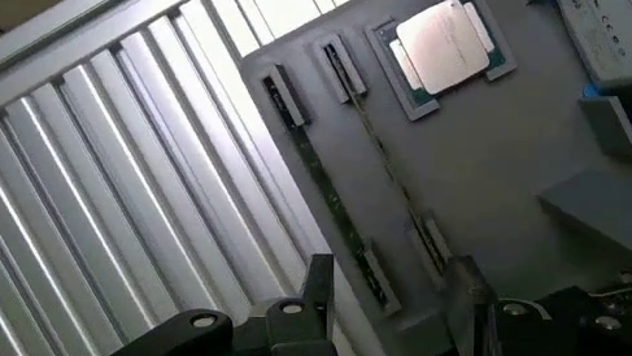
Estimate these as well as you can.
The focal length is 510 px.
Query: Would tapping the square silver processor from the right move it closer to the middle of the image? Return JSON.
Result: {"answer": "yes"}
Query: If someone blew on the square silver processor from the side facing away from the middle of the photo, which way would it drift in the image, right or left? Return JSON.
Result: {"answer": "left"}
